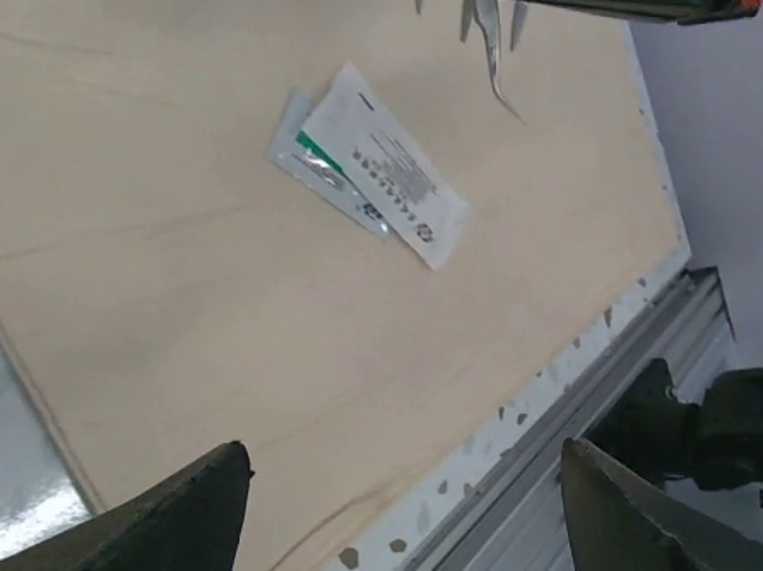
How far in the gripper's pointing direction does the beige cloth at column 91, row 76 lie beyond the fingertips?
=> About 7.9 inches.
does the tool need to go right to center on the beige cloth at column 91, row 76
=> no
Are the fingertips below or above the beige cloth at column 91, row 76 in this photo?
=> Below.
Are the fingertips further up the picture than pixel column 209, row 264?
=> No.
